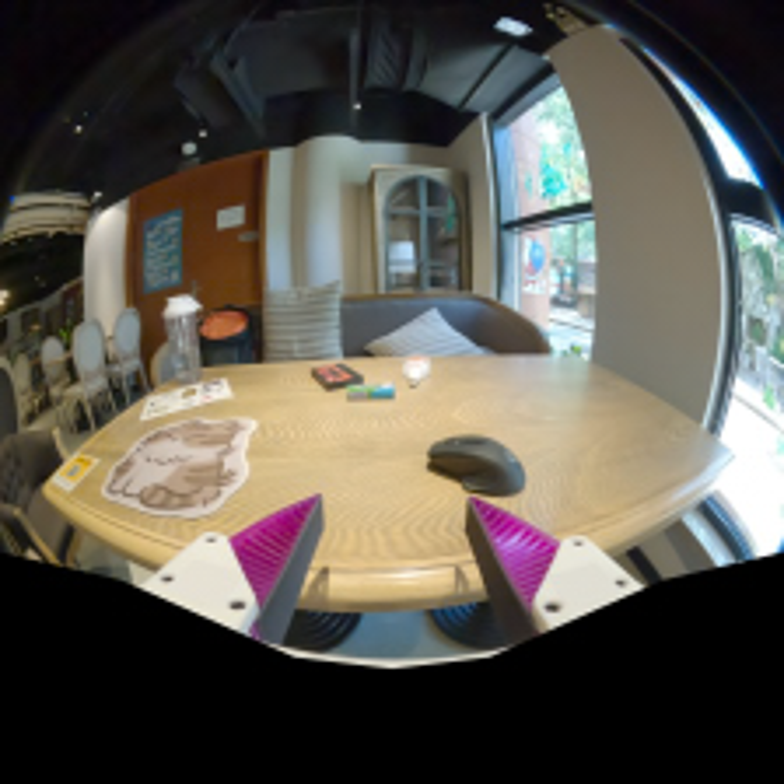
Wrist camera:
If the arm adds an item to the right end of the row formed by the blue poster @ x=166, y=232 and the mouse @ x=484, y=467, which one does it go next to, the blue poster @ x=166, y=232 or the mouse @ x=484, y=467? Answer: the mouse
To bring the blue poster @ x=166, y=232 to the middle of the view, should the image content be dragged left or right? Answer: right
If the camera were focused on the blue poster @ x=166, y=232, would switching to the mouse @ x=484, y=467 mean focusing farther away? Answer: no
